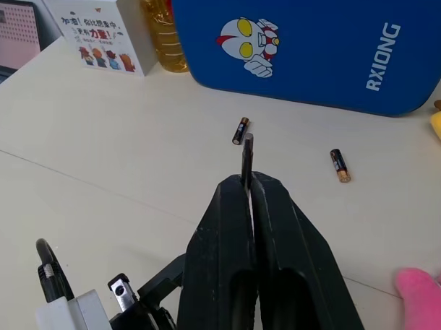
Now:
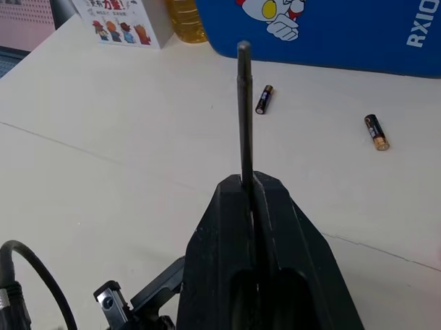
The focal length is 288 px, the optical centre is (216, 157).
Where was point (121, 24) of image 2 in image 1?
[106, 52]
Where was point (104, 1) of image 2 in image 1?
[91, 31]
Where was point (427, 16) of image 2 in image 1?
[381, 66]
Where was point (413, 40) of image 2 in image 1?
[371, 84]
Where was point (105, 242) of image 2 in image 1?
[85, 267]
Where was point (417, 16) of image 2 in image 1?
[373, 65]
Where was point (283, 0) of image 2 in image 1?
[258, 43]
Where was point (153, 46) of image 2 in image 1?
[137, 73]
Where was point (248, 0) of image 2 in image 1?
[227, 41]
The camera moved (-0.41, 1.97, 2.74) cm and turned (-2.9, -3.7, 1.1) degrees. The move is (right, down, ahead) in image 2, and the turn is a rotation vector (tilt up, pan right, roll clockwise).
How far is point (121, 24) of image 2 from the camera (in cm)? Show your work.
Match in image 1: (106, 52)
Lens distortion: small
With the camera's turn undone = (106, 52) rotated by (2.9, 3.7, -1.1) degrees = (123, 40)
Disparity in y = 40 − 24 = 16 px
Pixels from centre = 40 − 157 = -117 px
Depth = (focal length × move down − pixels from centre × move ahead) / disparity = (288 × 1.97 − (-117) × 2.74) / 16 = (567.36 − (-320.58)) / 16 = 887.94 / 16 = 55.5 cm
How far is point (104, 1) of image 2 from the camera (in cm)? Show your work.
Match in image 1: (91, 31)
Lens distortion: small
With the camera's turn undone = (91, 31) rotated by (2.9, 3.7, -1.1) degrees = (107, 19)
Disparity in y = 19 − 1 = 18 px
Pixels from centre = 19 − 157 = -138 px
Depth = (focal length × move down − pixels from centre × move ahead) / disparity = (288 × 1.97 − (-138) × 2.74) / 18 = (567.36 − (-378.12)) / 18 = 945.48 / 18 = 52.5 cm
